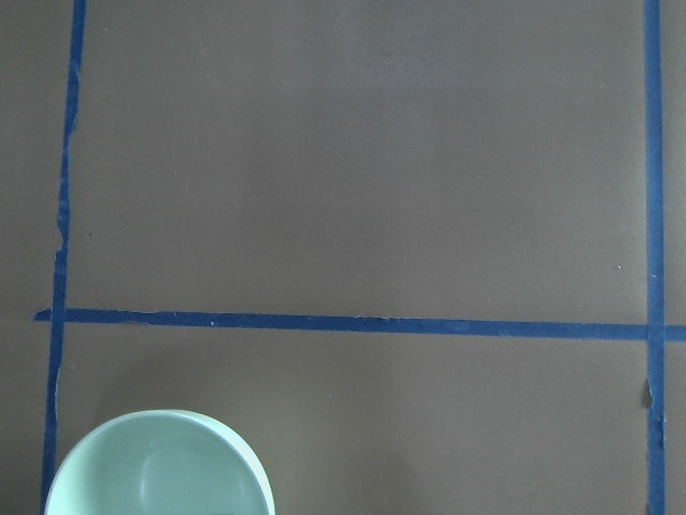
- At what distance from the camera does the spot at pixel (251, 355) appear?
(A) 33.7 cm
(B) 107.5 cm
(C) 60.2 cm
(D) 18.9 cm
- A
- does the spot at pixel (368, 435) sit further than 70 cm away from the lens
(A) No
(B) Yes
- A
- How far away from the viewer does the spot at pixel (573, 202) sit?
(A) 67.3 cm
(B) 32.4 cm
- B
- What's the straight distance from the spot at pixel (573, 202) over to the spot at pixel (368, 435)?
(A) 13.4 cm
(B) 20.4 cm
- B
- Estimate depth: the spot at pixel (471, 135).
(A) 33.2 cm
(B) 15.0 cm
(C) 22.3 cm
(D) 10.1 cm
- A
